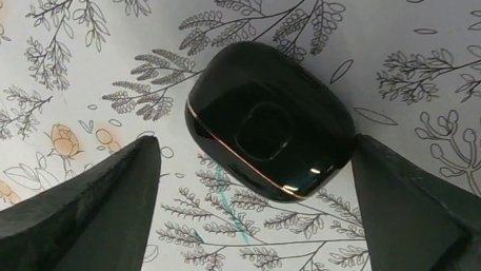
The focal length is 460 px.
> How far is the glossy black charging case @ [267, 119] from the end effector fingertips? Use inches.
0.7
